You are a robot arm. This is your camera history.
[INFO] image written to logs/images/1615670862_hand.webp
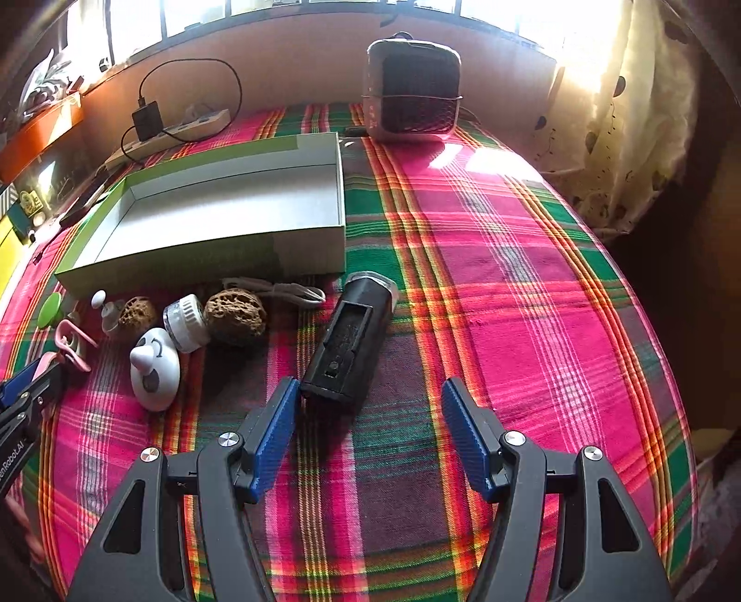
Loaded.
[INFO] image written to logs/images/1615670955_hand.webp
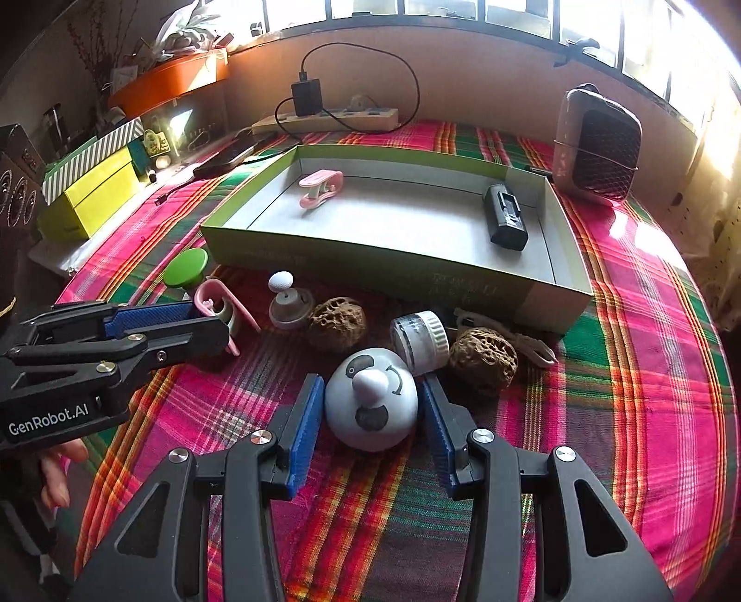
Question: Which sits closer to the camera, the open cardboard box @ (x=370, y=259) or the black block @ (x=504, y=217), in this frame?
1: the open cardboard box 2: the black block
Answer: 1

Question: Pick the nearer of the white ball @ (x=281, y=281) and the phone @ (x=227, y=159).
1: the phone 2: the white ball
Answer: 2

